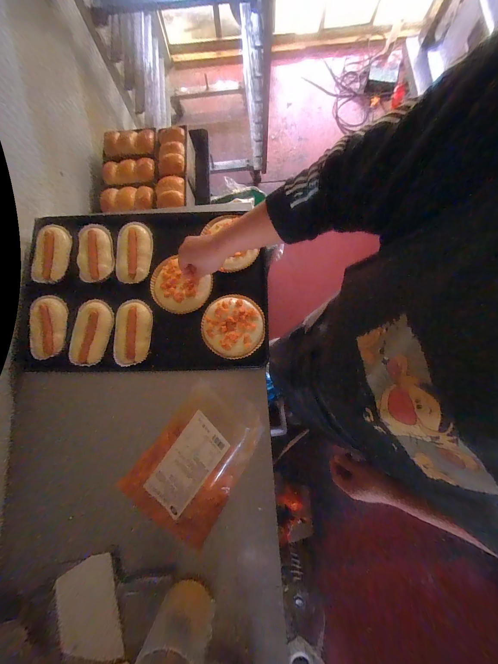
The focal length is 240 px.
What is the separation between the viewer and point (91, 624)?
559 millimetres

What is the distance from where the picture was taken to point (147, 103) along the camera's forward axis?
1.26 metres

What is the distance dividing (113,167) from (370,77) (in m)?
2.05

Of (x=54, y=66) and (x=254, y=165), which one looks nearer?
(x=54, y=66)

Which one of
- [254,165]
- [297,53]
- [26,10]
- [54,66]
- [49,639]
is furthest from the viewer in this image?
[297,53]

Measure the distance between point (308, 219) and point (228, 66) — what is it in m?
2.53

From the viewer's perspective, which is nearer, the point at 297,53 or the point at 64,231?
the point at 64,231

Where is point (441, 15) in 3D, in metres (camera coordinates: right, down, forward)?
(1.004, -1.649, 1.267)

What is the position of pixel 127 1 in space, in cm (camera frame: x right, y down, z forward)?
(-50.9, -138.8, 102.2)

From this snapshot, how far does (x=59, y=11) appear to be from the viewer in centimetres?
88.0

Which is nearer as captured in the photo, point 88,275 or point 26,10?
point 88,275

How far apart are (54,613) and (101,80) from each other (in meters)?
1.81

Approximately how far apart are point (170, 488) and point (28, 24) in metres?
1.64

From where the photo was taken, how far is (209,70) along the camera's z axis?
197.6cm

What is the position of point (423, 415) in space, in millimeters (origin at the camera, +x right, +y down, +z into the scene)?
(154, 74, 215)

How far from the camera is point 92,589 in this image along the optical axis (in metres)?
0.62

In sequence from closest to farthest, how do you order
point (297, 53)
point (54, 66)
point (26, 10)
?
point (26, 10)
point (54, 66)
point (297, 53)

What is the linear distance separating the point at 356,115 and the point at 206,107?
109.4 centimetres

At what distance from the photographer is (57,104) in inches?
42.16

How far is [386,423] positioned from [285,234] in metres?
0.33

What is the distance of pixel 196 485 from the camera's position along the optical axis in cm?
47.2

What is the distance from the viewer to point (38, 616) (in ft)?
1.80

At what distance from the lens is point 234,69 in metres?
1.97
